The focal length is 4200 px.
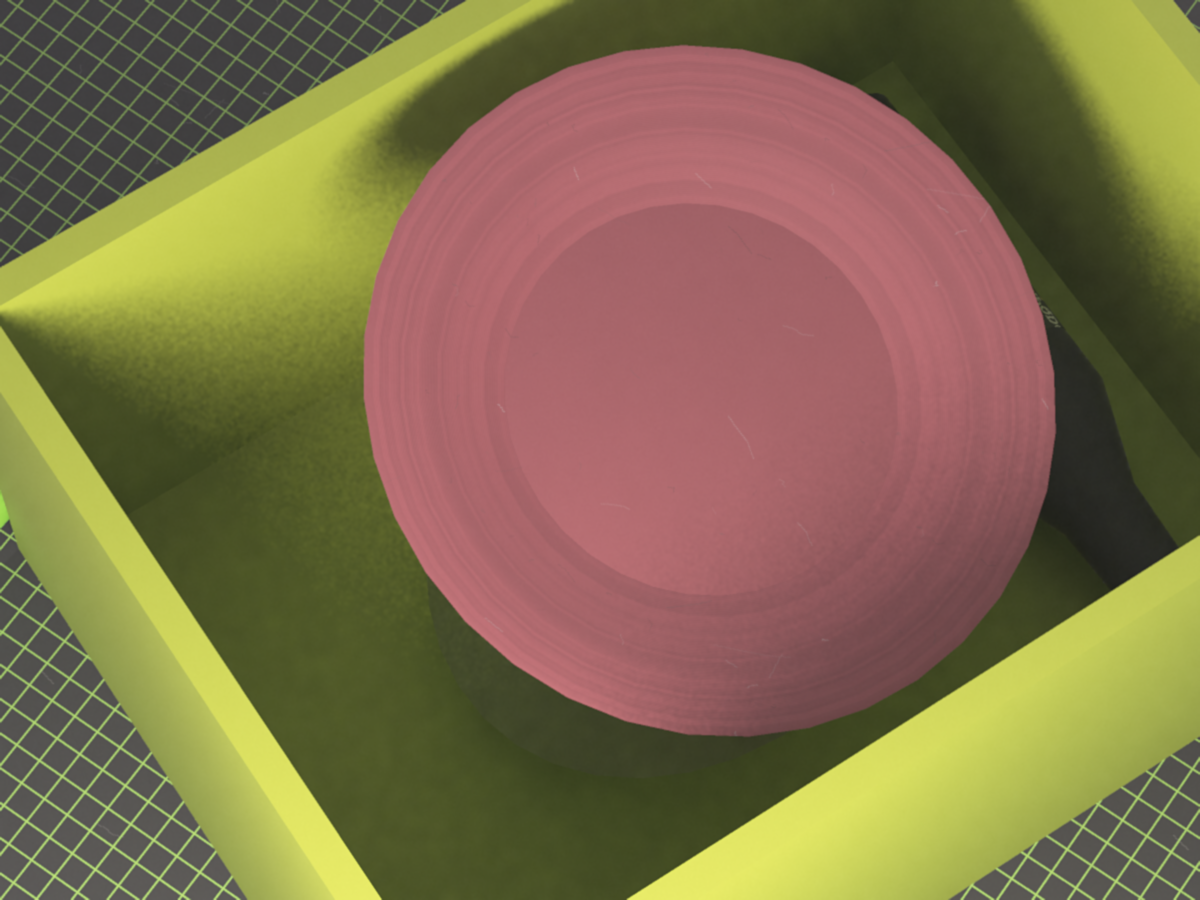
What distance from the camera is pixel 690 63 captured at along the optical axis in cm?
140.6

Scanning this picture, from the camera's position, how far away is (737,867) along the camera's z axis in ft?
4.22

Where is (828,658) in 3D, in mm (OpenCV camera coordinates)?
(75, 68, 1373)

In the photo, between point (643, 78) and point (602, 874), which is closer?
point (643, 78)

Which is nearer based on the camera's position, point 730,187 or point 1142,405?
point 730,187

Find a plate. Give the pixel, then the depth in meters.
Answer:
(709,391), 1.398 meters

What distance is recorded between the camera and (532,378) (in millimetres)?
1386

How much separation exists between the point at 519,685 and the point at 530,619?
0.474 ft

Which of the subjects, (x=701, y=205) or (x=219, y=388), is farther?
(x=219, y=388)

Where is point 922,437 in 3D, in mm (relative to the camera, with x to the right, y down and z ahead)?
(108, -4, 1407)

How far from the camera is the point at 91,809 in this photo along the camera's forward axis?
1.52m

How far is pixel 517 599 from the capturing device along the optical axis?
53.35 inches

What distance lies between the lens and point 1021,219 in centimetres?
160.7

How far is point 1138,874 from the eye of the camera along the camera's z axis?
1.52m

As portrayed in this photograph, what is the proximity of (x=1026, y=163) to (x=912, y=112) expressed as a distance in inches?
2.95

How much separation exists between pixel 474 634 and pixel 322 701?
0.07 metres

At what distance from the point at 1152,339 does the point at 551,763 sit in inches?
10.71

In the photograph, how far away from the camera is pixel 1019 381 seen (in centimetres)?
140.7
